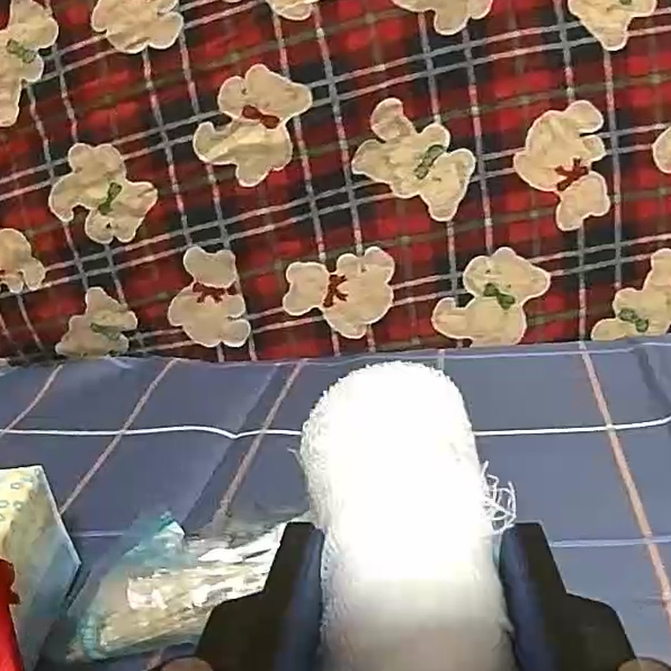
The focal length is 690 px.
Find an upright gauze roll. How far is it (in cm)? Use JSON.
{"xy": [400, 524], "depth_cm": 11.3}
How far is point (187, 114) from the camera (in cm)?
37.8
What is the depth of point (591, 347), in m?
0.420
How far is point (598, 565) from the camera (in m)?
0.244
